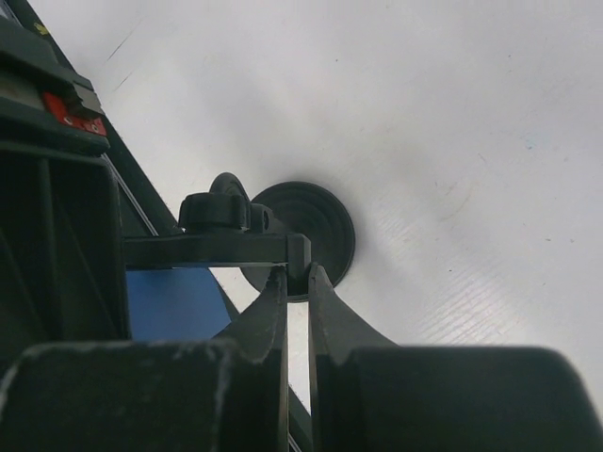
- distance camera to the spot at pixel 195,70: 406 mm
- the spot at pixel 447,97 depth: 325 mm
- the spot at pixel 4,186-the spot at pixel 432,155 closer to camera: the spot at pixel 4,186
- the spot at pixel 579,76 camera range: 295 mm
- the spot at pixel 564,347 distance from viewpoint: 286 mm
